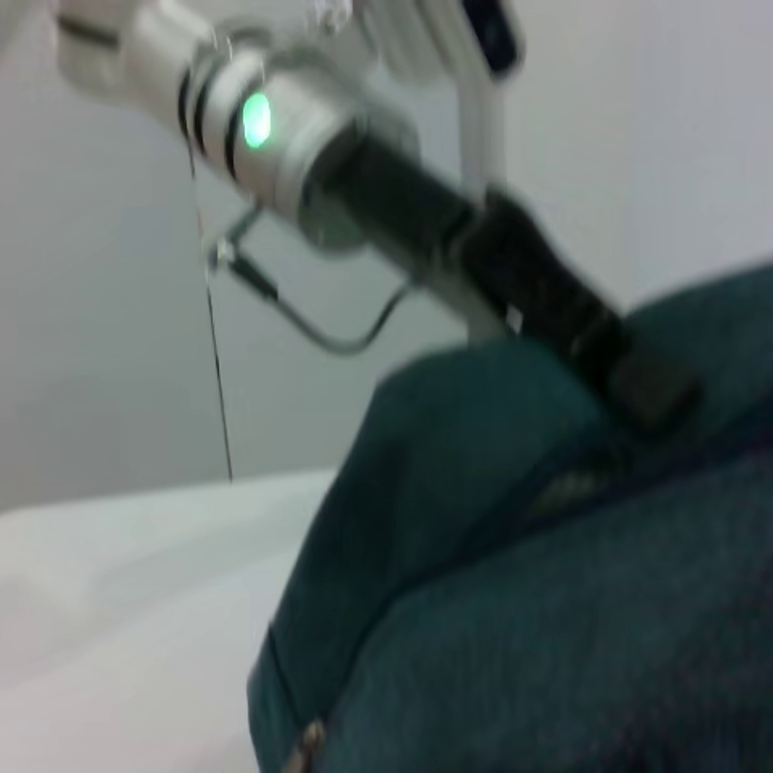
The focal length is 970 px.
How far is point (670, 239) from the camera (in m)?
0.846
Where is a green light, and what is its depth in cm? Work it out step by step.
Position in the image: (255, 116)
Endpoints: (256, 92), (256, 148)
Apparent size = 148 − 92 = 56 px
Actual size ≈ 2.4 cm
Depth = focal length × actual size / apparent size = 970 × 2.4 / 56 = 41.6 cm
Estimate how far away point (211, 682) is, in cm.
47.6
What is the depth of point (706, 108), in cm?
76.6
